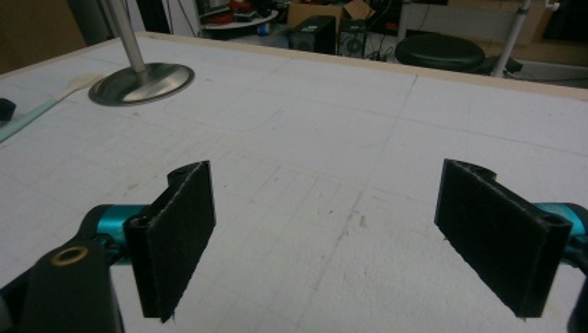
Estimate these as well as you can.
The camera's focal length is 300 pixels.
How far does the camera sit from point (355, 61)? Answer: Approx. 0.48 m.
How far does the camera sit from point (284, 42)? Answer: Approx. 2.76 m.
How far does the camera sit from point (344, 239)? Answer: Approx. 0.21 m.
